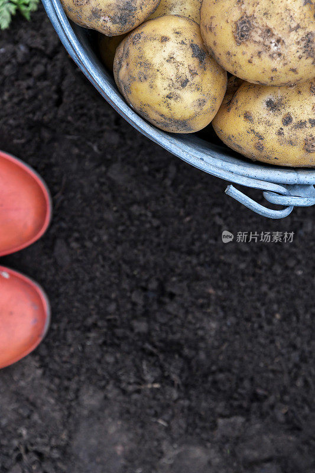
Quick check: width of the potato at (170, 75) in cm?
9cm
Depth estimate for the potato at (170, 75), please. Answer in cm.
43cm
